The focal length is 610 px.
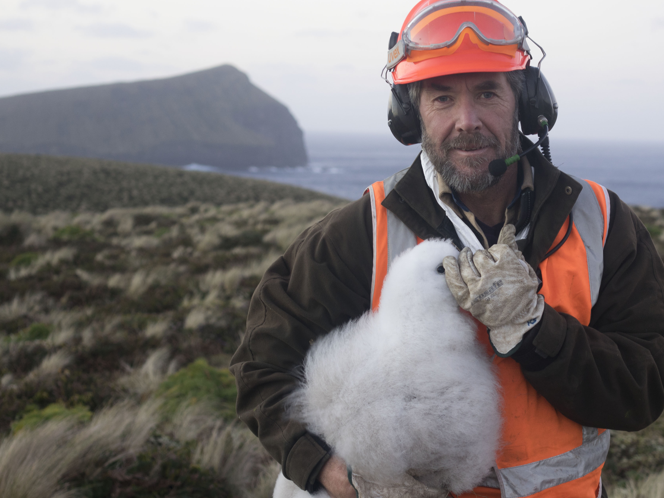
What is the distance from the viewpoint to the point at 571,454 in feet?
5.73

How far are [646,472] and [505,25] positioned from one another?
3754 mm

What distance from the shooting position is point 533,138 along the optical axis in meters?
2.89

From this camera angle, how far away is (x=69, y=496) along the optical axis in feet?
11.8

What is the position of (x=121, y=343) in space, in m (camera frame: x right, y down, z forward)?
(-2.54, 1.14, 7.25)

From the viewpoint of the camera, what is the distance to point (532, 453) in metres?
1.70

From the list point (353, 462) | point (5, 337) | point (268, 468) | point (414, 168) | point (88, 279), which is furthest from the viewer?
point (88, 279)

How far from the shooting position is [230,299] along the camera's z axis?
9.33 m

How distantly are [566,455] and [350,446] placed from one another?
0.64m

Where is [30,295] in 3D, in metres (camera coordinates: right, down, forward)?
(-4.60, 0.72, 9.19)

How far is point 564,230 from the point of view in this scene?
1827 mm

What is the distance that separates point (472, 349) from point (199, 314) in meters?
6.91

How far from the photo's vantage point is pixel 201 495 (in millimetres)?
4009

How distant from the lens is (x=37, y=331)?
24.8 ft

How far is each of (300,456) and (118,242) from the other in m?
13.8

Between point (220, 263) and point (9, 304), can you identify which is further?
point (220, 263)

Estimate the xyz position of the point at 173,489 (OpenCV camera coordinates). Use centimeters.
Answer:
(-106, 160, 395)

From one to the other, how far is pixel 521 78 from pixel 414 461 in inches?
53.1

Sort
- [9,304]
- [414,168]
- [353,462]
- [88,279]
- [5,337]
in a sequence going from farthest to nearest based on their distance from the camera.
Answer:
[88,279] → [9,304] → [5,337] → [414,168] → [353,462]

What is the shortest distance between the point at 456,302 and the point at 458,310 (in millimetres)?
23

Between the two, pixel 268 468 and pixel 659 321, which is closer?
pixel 659 321

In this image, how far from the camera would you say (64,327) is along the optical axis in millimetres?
7707

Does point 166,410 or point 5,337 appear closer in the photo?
point 166,410
